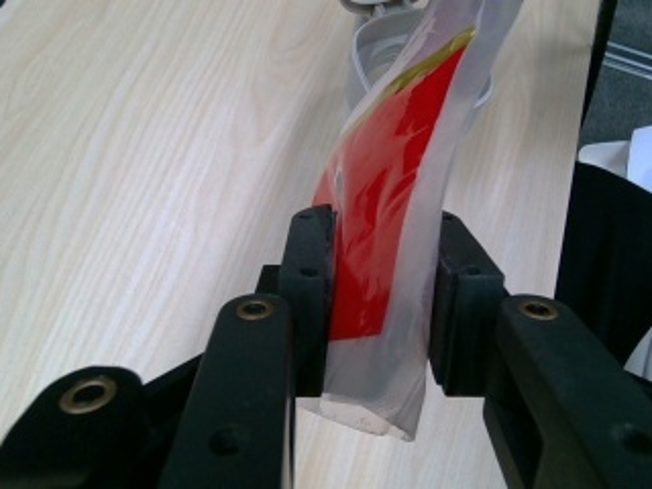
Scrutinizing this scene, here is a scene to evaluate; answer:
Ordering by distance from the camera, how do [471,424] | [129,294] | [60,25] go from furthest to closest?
[60,25]
[129,294]
[471,424]

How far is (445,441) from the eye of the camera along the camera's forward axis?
27.9 cm

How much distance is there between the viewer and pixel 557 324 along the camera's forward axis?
0.072 meters

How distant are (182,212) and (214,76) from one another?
0.121 metres

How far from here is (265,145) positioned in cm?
34.3

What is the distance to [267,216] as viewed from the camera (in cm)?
32.4

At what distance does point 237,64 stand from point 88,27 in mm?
129

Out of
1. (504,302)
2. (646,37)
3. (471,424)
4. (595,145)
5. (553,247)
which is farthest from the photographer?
(646,37)

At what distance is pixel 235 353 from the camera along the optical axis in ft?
0.220

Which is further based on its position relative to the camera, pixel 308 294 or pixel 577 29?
pixel 577 29

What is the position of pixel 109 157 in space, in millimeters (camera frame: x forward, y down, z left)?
(336, -65, 162)

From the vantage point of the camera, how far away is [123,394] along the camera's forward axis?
6.2 cm

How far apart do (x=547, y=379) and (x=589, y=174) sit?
0.463 m

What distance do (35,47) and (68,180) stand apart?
0.128 metres

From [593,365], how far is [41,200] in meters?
0.359

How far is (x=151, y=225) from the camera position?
0.320 m

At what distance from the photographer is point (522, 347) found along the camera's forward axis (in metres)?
0.068

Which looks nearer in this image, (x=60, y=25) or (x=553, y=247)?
(x=553, y=247)

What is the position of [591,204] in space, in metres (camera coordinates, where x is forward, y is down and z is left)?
(0.416, -0.038, -0.257)

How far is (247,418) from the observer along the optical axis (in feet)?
0.181

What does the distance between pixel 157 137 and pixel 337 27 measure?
17.9 centimetres

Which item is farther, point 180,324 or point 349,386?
point 180,324

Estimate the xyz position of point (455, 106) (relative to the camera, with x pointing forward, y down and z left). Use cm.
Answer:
(8.9, -2.8, -2.7)
